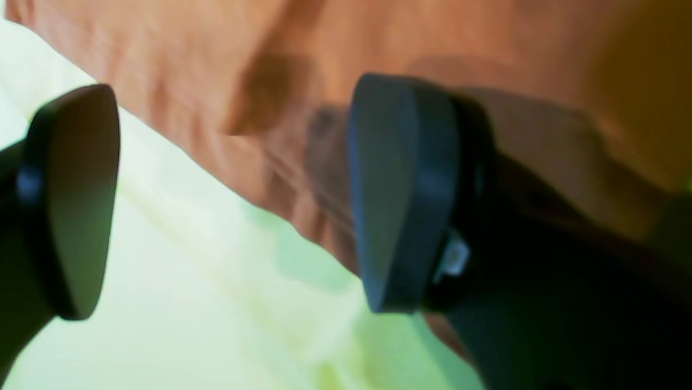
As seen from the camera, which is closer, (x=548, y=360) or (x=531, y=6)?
(x=548, y=360)

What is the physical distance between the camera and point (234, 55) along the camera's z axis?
6.89 inches

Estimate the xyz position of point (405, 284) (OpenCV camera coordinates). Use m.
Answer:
(0.009, 0.014, 0.089)

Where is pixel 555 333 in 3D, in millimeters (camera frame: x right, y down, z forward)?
(26, 17, 78)

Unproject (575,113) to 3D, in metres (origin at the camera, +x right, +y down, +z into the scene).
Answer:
(0.050, -0.019, 0.131)

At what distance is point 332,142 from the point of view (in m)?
0.16

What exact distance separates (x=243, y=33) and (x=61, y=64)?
0.406ft

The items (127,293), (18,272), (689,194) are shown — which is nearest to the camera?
(18,272)

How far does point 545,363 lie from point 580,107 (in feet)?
0.23

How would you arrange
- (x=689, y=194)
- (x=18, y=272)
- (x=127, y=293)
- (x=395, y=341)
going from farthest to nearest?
(x=127, y=293) > (x=395, y=341) > (x=689, y=194) > (x=18, y=272)

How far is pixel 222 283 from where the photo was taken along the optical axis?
209 millimetres

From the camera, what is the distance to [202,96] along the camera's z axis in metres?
0.19

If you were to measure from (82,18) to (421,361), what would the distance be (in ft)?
0.63

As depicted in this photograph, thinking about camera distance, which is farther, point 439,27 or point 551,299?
point 439,27

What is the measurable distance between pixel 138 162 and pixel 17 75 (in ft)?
0.37

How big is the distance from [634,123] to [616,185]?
14mm

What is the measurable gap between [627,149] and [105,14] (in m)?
0.19

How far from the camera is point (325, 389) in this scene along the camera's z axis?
0.629ft

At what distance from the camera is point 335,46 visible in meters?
0.16

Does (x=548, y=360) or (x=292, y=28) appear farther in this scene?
(x=292, y=28)

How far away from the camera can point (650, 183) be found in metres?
0.13

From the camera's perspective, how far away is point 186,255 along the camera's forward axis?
0.715 feet

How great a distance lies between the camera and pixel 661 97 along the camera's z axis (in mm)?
123
